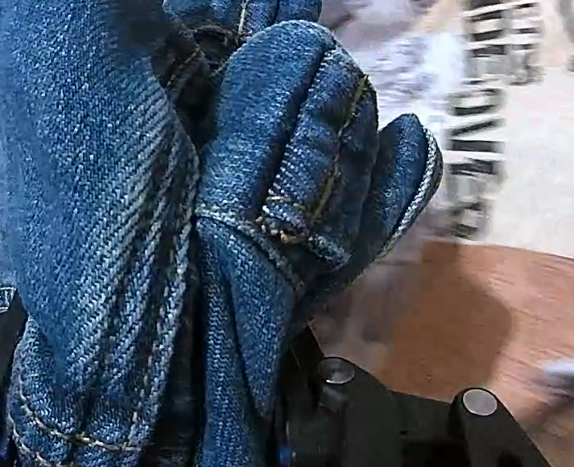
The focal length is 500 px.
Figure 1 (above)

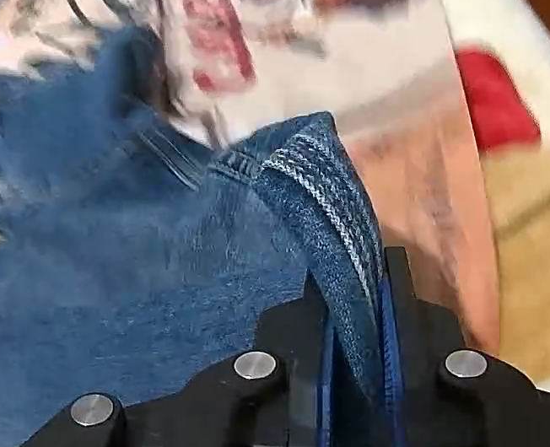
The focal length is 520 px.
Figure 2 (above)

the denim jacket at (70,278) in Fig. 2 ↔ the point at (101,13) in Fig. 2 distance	259 mm
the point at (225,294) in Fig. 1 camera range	80 mm
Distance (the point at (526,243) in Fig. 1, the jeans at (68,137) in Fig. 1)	258 mm
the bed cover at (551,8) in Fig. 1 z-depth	313 mm
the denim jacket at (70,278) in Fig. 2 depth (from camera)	249 mm
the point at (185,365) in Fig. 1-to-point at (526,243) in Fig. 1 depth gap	185 mm
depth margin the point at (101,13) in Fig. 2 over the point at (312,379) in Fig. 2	320 mm
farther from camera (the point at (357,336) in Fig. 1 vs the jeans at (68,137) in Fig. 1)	the point at (357,336) in Fig. 1
